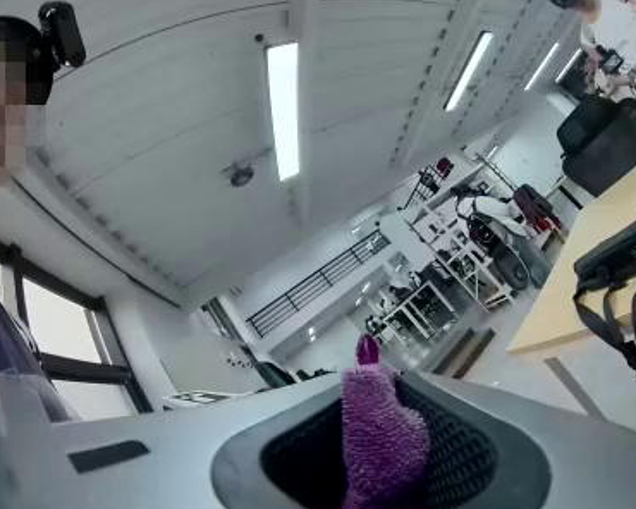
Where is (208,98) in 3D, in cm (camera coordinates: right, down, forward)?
(-87.8, -115.2, 182.6)

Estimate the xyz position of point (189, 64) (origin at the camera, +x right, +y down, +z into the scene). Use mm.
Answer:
(-930, -1241, 1519)

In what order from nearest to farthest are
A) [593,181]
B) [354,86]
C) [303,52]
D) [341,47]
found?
1. [593,181]
2. [303,52]
3. [341,47]
4. [354,86]

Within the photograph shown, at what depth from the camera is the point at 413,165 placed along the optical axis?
405.0cm

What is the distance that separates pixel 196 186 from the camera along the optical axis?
2444mm

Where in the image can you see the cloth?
[382,480]

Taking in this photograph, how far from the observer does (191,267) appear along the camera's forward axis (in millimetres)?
3309

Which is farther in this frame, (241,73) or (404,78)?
(404,78)

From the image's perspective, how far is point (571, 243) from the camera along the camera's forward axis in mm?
712

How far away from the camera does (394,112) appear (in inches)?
120.73

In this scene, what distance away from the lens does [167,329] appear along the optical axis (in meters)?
2.74

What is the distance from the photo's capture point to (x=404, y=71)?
250.8 cm

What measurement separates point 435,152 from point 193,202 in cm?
386.9

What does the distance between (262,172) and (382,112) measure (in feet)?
5.41

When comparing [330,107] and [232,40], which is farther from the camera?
[330,107]

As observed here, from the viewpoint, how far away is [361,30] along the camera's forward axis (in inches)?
72.66

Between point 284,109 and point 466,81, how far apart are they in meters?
2.55

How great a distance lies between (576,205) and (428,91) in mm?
2722
